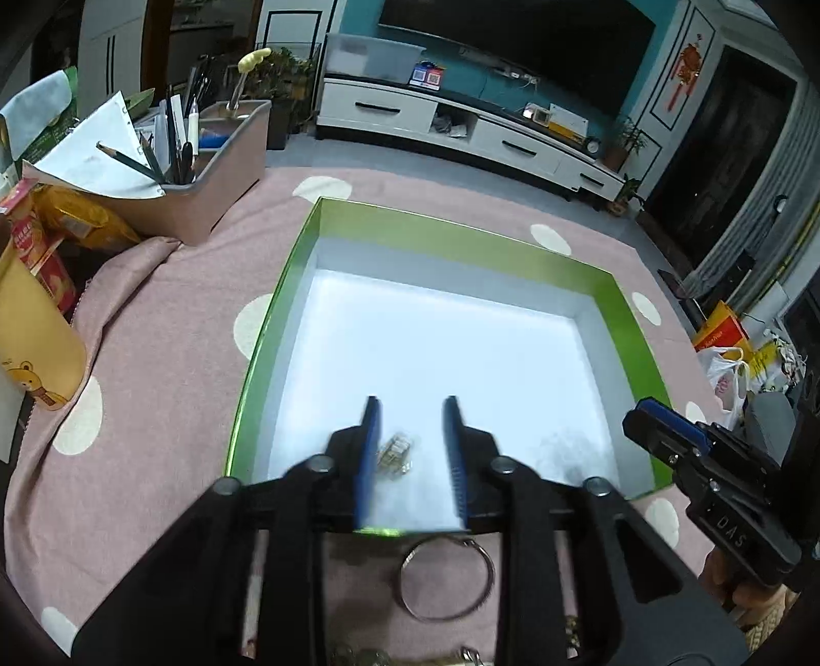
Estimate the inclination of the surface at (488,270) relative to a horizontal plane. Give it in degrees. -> 89
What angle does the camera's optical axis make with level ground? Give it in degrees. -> 51
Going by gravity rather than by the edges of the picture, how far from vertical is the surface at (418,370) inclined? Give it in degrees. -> 89
